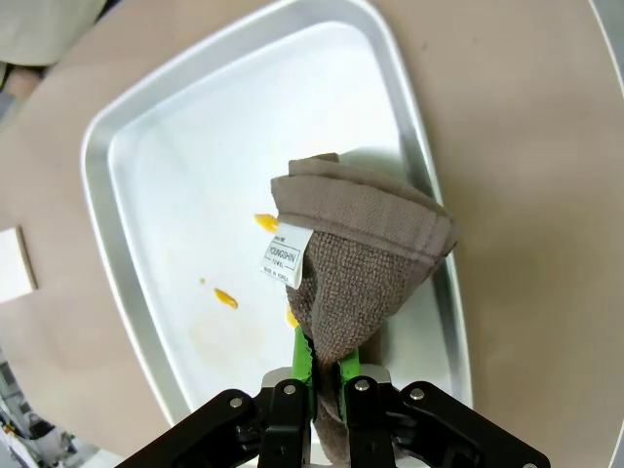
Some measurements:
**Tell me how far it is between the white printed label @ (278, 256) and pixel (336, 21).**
16.9 centimetres

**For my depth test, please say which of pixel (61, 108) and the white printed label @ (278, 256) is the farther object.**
pixel (61, 108)

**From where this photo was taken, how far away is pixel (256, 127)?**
24.5 centimetres

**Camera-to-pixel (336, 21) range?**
20.2 centimetres

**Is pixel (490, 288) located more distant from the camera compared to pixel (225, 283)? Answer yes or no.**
no

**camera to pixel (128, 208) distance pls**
31.1 centimetres

